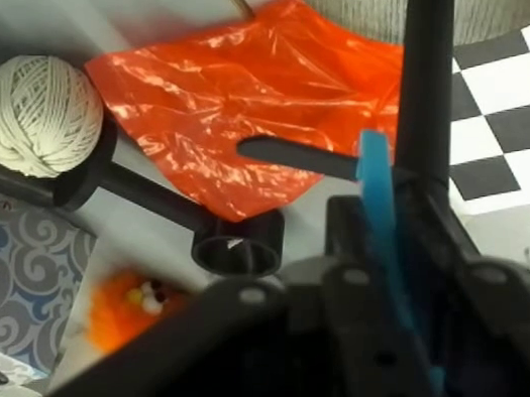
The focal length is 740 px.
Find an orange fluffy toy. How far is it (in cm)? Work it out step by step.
Position in the image: (135, 298)
Endpoints: (87, 329), (162, 282)
Apparent size = √((162 − 87)² + (329 − 282)²) = 89 px
Actual size ≈ 8.1 cm
Depth = focal length × actual size / apparent size = 740 × 8.1 / 89 = 67.3 cm
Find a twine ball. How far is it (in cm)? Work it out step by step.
Position in the image: (40, 102)
Endpoints: (17, 170), (61, 61)
Apparent size = √((61 − 17)² + (170 − 61)²) = 118 px
Actual size ≈ 7.7 cm
Depth = focal length × actual size / apparent size = 740 × 7.7 / 118 = 48.3 cm
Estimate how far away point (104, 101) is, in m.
0.46
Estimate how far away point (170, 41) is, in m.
0.43
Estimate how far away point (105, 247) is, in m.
0.67
